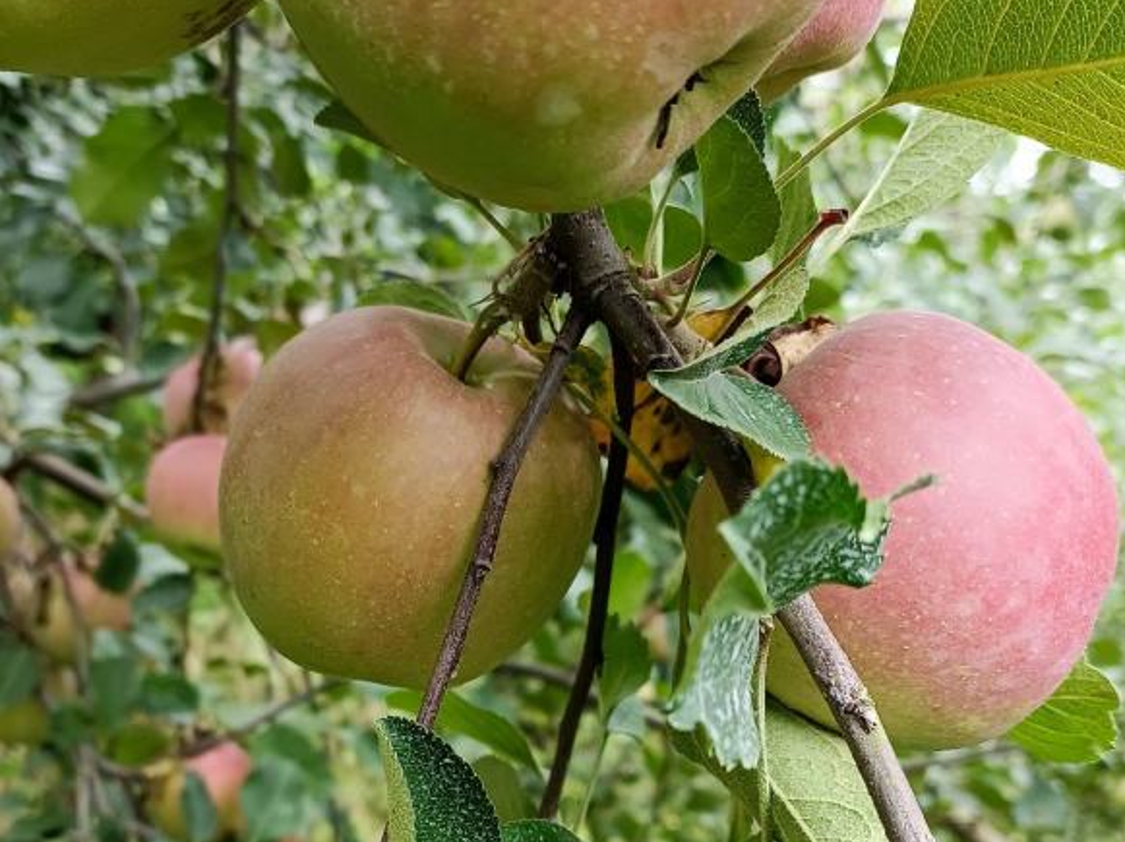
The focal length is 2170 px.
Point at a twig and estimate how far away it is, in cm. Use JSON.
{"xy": [597, 589], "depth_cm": 40.8}
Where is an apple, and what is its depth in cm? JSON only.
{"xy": [951, 535], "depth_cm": 37.0}
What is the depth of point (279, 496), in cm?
40.3
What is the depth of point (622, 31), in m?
0.299
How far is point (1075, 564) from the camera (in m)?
0.380
